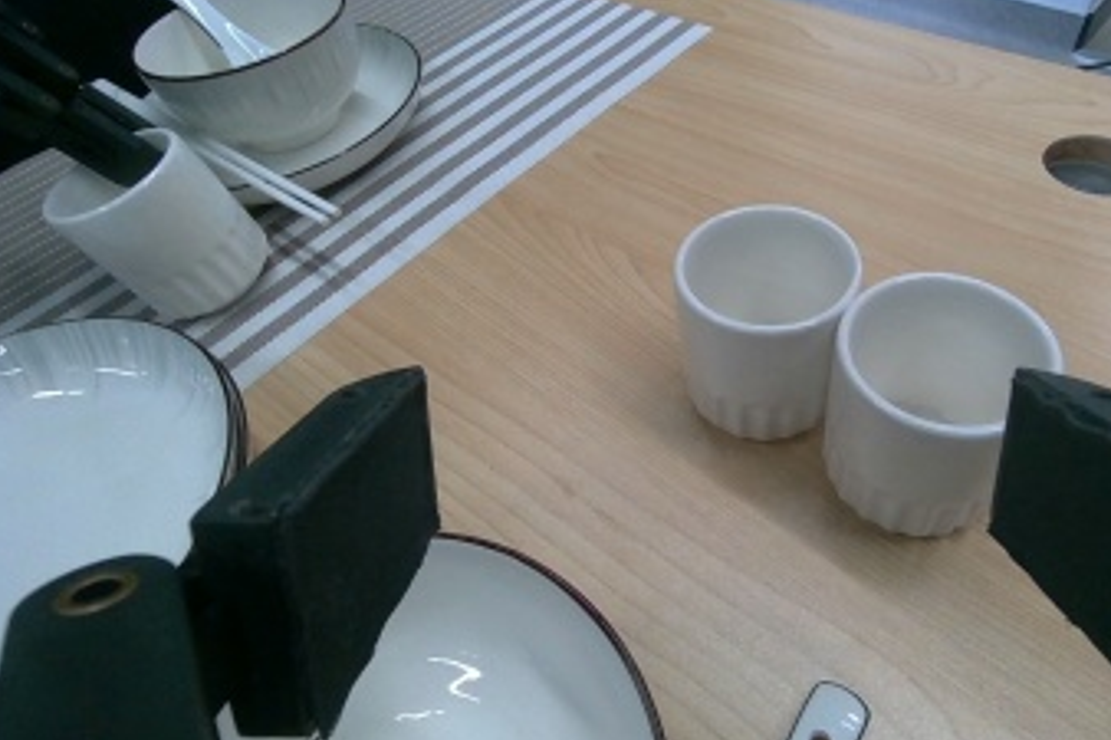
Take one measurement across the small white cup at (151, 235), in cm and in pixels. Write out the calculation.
True size ≈ 6.0 cm
Edges: (113, 274), (211, 176)
Size in pixels = √((211 − 113)² + (274 − 176)²) = 139 px
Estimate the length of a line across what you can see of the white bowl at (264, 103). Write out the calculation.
True size ≈ 10.3 cm
Edges: (156, 94), (357, 43)
Size in pixels = √((357 − 156)² + (94 − 43)²) = 207 px
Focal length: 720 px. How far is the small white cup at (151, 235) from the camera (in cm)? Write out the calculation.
Distance = focal length × true size / size in pixels = 720 × 6.0 / 139 = 31.1 cm
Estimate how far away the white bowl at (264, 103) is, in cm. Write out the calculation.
Distance = focal length × true size / size in pixels = 720 × 10.3 / 207 = 35.8 cm
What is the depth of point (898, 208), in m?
0.351
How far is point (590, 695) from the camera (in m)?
0.165
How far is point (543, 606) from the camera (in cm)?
15.9
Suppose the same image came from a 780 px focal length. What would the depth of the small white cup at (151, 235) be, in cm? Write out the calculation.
Distance = focal length × true size / size in pixels = 780 × 6.0 / 139 = 33.7 cm
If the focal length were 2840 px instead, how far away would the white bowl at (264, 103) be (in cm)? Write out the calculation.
Distance = focal length × true size / size in pixels = 2840 × 10.3 / 207 = 141.3 cm
